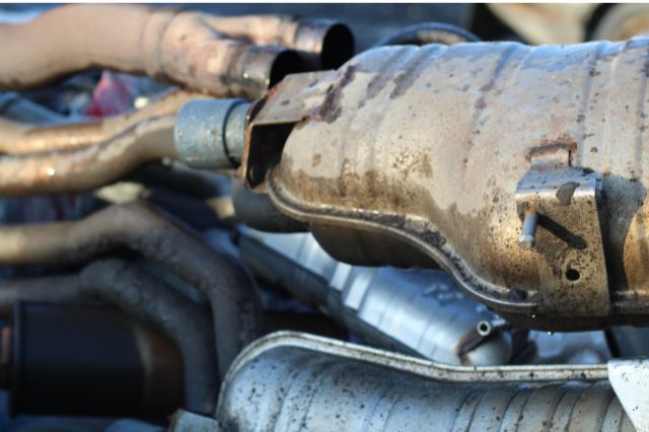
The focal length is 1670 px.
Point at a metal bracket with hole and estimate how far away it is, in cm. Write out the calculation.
Position in the image: (565, 236)
Endpoints: (547, 161), (583, 313)
Size in pixels = √((583 - 547)² + (313 - 161)²) = 156 px
True size ≈ 11.5 cm
Distance = focal length · true size / size in pixels = 1670 · 11.5 / 156 = 123.1 cm
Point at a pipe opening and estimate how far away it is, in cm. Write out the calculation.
Position in the image: (337, 47)
Endpoints: (329, 68), (344, 24)
Size in pixels = √((344 - 329)² + (68 - 24)²) = 46 px
True size ≈ 4.7 cm
Distance = focal length · true size / size in pixels = 1670 · 4.7 / 46 = 170.6 cm
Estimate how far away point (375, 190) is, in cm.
133.7
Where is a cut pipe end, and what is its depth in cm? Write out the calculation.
Position in the image: (325, 43)
Endpoints: (295, 37), (353, 50)
Size in pixels = √((353 - 295)² + (50 - 37)²) = 59 px
True size ≈ 6.0 cm
Distance = focal length · true size / size in pixels = 1670 · 6.0 / 59 = 169.8 cm
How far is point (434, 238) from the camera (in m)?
1.32
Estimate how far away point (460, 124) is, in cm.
130.1
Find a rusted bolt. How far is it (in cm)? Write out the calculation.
Position in the image: (528, 230)
Endpoints: (525, 248), (532, 210)
Size in pixels = √((532 - 525)² + (248 - 210)²) = 39 px
True size ≈ 2.9 cm
Distance = focal length · true size / size in pixels = 1670 · 2.9 / 39 = 124.2 cm
